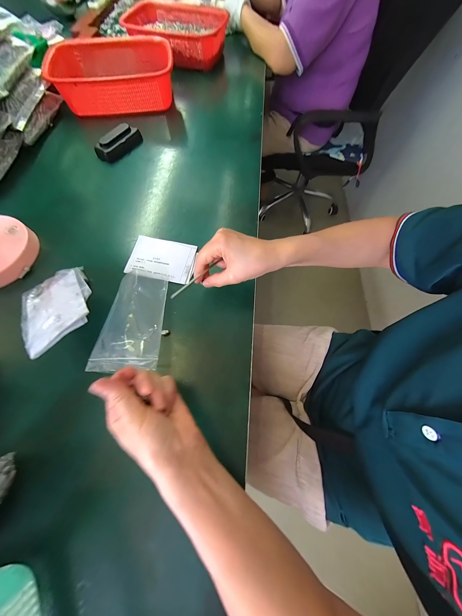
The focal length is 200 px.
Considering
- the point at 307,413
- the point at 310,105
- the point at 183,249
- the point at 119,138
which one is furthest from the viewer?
the point at 310,105

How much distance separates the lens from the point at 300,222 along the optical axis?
1.44 m

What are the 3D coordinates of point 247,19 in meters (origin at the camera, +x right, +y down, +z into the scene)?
(0.049, -0.875, 0.619)

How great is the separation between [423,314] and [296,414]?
11.66 inches

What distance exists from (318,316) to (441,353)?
1017 mm

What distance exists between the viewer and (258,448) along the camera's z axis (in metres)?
0.38

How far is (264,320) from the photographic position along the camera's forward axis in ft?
3.96

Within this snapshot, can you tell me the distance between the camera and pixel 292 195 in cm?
127.7

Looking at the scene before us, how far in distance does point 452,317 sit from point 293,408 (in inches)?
12.86

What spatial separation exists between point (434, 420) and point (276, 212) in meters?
1.39

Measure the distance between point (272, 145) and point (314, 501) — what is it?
1.16 m

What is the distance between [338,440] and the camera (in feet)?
0.98

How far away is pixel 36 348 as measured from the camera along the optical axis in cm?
22.7

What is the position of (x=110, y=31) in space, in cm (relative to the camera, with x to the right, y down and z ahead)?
(-39.5, -90.6, 66.9)

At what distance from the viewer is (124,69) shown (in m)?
0.56

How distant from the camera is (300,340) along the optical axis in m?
0.46

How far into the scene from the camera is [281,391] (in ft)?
1.51

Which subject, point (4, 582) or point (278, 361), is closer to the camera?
point (4, 582)

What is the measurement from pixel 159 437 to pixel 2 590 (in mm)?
174

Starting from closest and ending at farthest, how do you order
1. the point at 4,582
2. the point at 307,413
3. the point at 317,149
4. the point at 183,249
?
the point at 4,582 < the point at 183,249 < the point at 307,413 < the point at 317,149

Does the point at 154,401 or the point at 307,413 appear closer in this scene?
the point at 154,401

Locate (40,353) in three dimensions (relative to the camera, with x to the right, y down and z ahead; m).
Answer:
(-0.211, 0.051, 0.226)
